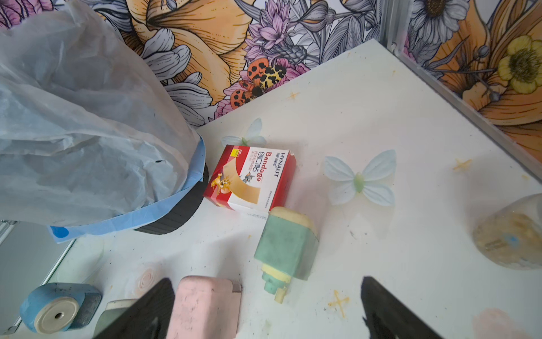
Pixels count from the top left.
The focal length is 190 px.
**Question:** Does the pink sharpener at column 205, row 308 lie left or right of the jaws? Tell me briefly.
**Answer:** Hmm, left.

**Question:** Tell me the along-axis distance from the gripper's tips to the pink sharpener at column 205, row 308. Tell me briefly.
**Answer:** Still 0.062 metres.

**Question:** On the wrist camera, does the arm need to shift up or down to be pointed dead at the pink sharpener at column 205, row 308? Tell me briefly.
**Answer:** Move down in the image.

